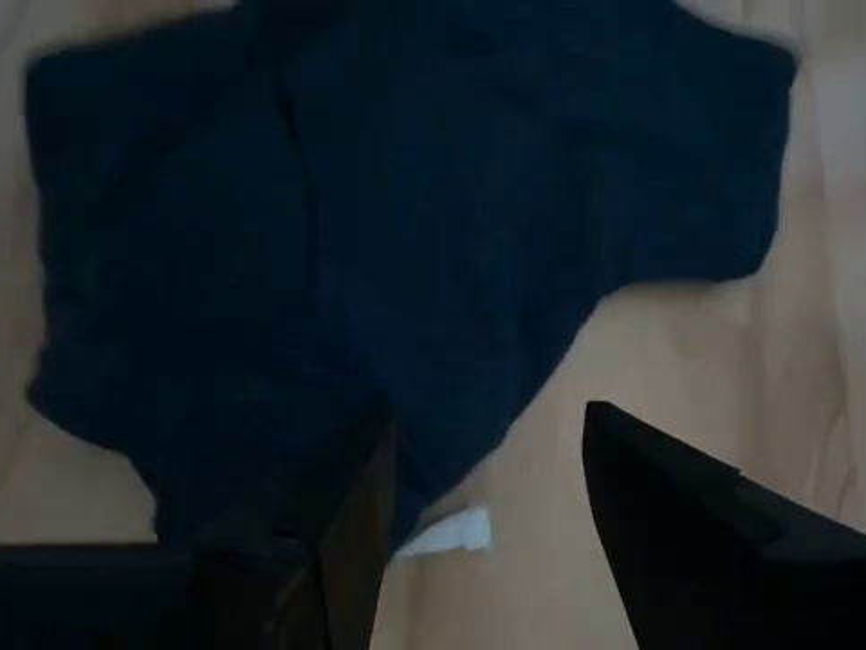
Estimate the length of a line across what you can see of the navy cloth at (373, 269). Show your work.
Physical size: about 26.5 cm
Edges: (46, 274), (760, 264)
Size in pixels = sqrt((760 - 46)^2 + (274 - 264)^2) = 714 px
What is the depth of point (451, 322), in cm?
19.1
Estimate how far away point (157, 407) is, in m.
0.155
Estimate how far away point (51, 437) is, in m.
0.158
